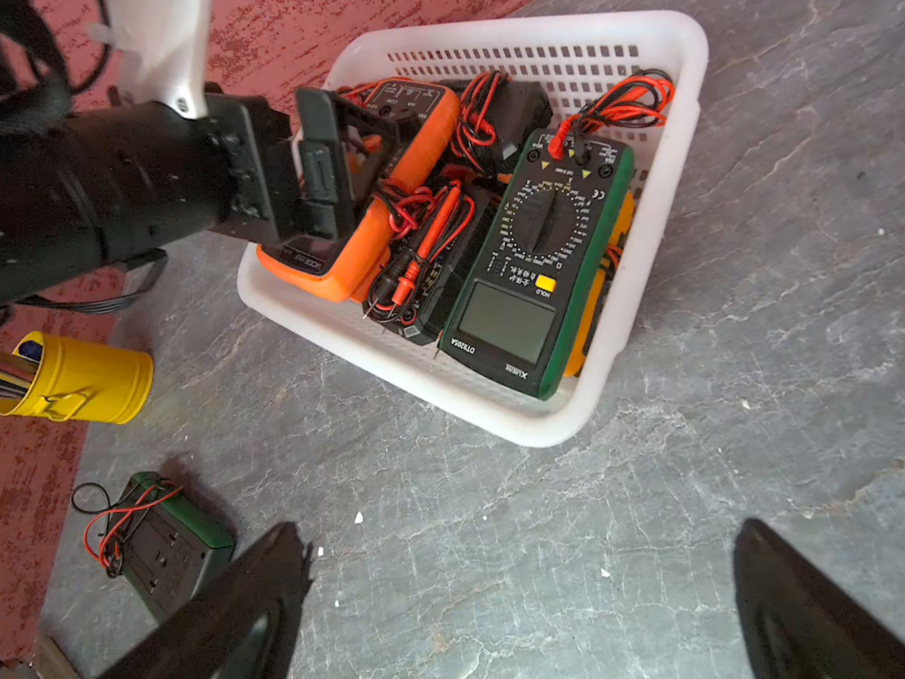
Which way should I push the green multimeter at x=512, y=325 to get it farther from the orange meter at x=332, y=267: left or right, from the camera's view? right
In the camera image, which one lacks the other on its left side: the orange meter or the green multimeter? the orange meter
